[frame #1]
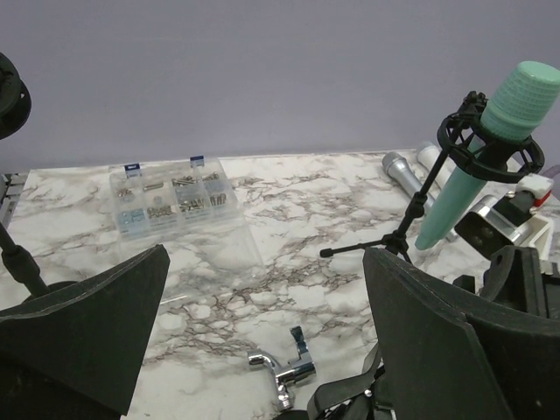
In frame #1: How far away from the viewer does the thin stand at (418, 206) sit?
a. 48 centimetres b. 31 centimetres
a. 48 centimetres
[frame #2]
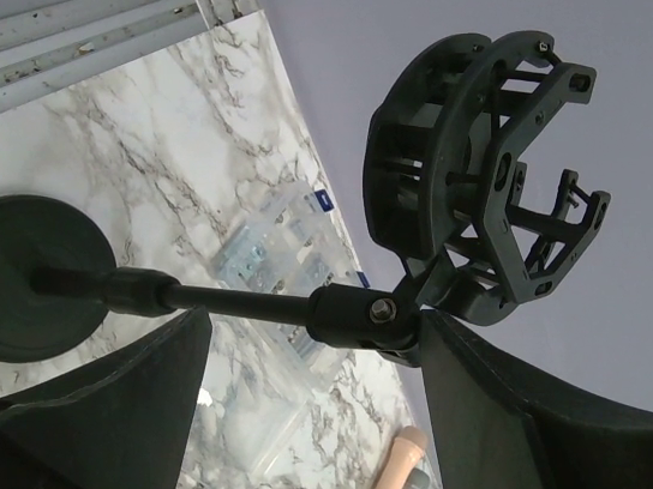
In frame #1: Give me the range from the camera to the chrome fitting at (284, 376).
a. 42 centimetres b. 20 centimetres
a. 42 centimetres
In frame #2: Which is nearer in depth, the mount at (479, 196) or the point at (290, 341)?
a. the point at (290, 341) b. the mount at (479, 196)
b. the mount at (479, 196)
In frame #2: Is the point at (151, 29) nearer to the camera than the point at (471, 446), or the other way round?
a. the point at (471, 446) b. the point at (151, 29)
a. the point at (471, 446)
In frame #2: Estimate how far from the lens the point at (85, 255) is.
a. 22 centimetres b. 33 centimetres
b. 33 centimetres
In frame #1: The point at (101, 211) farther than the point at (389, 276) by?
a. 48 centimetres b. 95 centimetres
a. 48 centimetres
